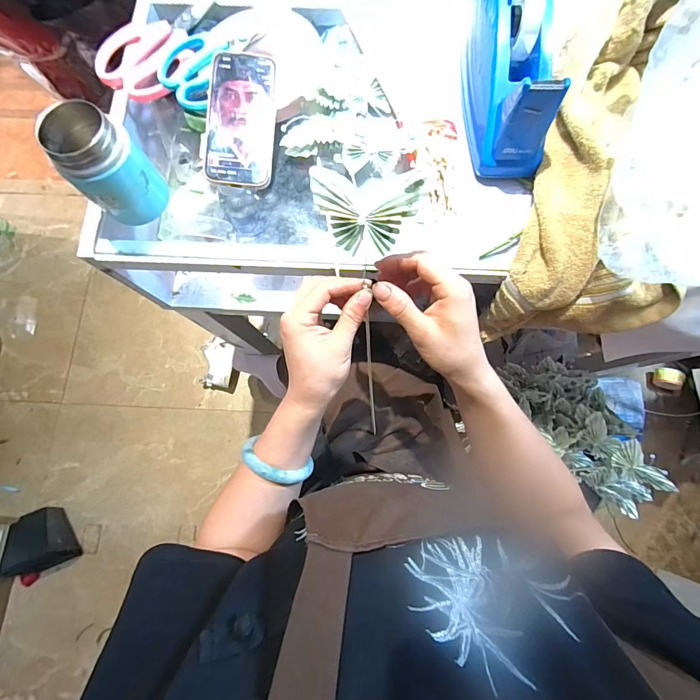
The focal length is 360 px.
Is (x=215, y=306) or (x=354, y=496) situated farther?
(x=215, y=306)

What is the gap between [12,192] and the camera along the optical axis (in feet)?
4.226

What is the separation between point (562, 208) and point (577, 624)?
356 mm

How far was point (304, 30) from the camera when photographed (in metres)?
0.445

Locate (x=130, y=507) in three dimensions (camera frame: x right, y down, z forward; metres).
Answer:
(-0.628, 0.453, 1.073)

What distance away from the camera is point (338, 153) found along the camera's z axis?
0.405m

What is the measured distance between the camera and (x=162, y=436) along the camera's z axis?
1114 mm

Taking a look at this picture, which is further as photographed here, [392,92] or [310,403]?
[392,92]

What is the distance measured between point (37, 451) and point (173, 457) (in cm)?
40.2

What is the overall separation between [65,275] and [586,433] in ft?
5.132

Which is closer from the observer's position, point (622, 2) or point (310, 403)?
point (310, 403)

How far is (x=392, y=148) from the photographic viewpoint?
15.56 inches

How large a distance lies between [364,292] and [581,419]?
0.553m

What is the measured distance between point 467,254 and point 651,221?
205 millimetres

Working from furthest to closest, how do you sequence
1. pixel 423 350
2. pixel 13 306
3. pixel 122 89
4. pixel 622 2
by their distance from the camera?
pixel 13 306 > pixel 122 89 > pixel 622 2 > pixel 423 350

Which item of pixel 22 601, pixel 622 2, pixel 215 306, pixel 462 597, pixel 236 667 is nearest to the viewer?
pixel 236 667

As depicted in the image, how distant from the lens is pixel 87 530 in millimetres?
1057

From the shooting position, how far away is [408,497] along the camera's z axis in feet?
1.002

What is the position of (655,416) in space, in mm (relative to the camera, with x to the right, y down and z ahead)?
(937, 204, 1091)

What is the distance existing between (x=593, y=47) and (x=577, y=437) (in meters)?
0.590

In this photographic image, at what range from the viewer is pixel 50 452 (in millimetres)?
1112

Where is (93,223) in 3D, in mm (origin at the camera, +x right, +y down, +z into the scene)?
(-285, -141, 413)

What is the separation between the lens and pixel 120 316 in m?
1.195
